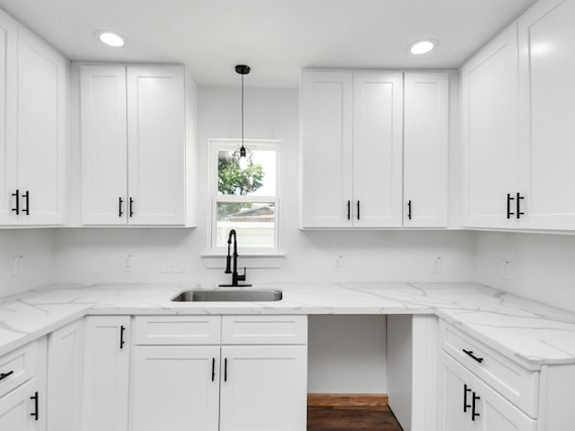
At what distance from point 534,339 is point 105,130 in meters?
2.54

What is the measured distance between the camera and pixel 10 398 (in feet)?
4.15

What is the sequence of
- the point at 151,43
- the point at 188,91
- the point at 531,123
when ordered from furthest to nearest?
the point at 188,91, the point at 151,43, the point at 531,123

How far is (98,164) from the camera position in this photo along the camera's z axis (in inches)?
82.2

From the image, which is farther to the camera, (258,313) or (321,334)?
(321,334)

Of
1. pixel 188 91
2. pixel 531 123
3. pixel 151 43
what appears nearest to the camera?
pixel 531 123

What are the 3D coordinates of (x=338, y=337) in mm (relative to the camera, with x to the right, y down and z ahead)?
(387, 942, 2498)

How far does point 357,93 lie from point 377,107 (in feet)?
0.54

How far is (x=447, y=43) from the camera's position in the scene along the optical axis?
1926mm

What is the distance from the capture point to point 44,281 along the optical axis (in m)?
2.28

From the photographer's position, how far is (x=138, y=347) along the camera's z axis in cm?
177

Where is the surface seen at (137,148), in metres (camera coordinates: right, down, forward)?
(-0.98, -0.44, 2.10)

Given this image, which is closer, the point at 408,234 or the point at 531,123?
the point at 531,123

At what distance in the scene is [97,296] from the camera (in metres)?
2.00

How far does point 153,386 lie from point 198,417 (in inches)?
12.0

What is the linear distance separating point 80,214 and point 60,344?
2.82 feet

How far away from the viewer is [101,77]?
6.84 ft

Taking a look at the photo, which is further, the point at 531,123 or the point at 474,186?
the point at 474,186

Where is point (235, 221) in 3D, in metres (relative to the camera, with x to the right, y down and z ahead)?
(-0.41, 0.05, 2.57)

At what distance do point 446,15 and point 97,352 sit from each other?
101 inches

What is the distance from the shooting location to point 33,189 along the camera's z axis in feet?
5.75

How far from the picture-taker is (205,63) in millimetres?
2132

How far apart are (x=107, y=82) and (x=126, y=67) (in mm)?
160
